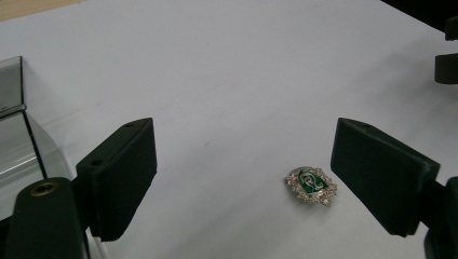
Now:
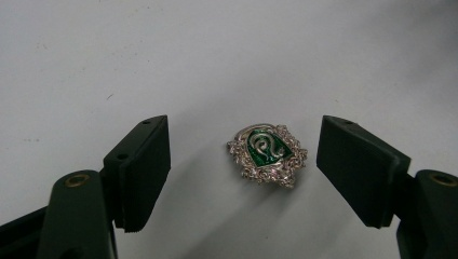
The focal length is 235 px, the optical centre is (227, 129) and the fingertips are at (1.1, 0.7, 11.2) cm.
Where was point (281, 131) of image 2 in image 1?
[319, 172]
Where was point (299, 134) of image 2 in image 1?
[330, 174]
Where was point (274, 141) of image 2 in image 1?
[315, 178]
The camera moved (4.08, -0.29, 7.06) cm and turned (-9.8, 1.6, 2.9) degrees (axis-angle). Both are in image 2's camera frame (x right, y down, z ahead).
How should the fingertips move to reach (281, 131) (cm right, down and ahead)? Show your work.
Same point in image 1: (319, 172)
Lens distortion: small
Without the rotation = (319, 172) rotated by (9.8, -1.6, -2.9) degrees = (311, 127)
Shift in x = 311 - 281 = 30 px
Pixels from centre = 311 - 227 = 84 px
Depth = (focal length × move right - pixels from centre × move ahead) / shift = (235 × 4.08 - 84 × 7.06) / 30 = (958.8 - 593.04) / 30 = 365.76 / 30 = 12.2 cm
Right of the camera = (x - centre x) × depth / focal length = (281 - 227) × 12.2 / 235 = 2.8 cm
Down from the camera = (y - centre y) × depth / focal length = (131 - 129) × 12.2 / 235 = 0.1 cm
Offset = (right, down, depth) - fingertips = (2.8, 0.1, 12.2) - (1.1, 0.7, 11.2) = (1.7, -0.6, 1.0) cm
Between the fingers? maybe
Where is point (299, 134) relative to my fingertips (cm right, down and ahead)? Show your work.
Same point in image 1: (330, 174)
Lens distortion: small
Without the rotation = (330, 174) rotated by (9.8, -1.6, -2.9) degrees = (322, 128)
Shift in x = 322 - 299 = 23 px
Pixels from centre = 322 - 227 = 95 px
Depth = (focal length × move right - pixels from centre × move ahead) / shift = (235 × 4.08 - 95 × 7.06) / 23 = (958.8 - 670.7) / 23 = 288.1 / 23 = 12.5 cm
Right of the camera = (x - centre x) × depth / focal length = (299 - 227) × 12.5 / 235 = 3.8 cm
Down from the camera = (y - centre y) × depth / focal length = (134 - 129) × 12.5 / 235 = 0.3 cm
Offset = (right, down, depth) - fingertips = (3.8, 0.3, 12.5) - (1.1, 0.7, 11.2) = (2.7, -0.4, 1.3) cm
Between the fingers? maybe
